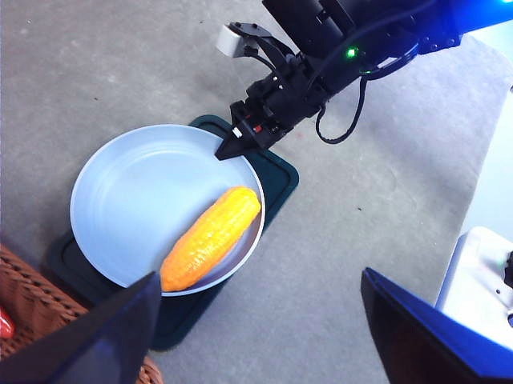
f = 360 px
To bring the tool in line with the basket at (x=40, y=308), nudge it left.
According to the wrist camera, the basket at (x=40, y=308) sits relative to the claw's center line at 4.9 inches down.
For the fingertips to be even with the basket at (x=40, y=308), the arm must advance 5.6 inches.
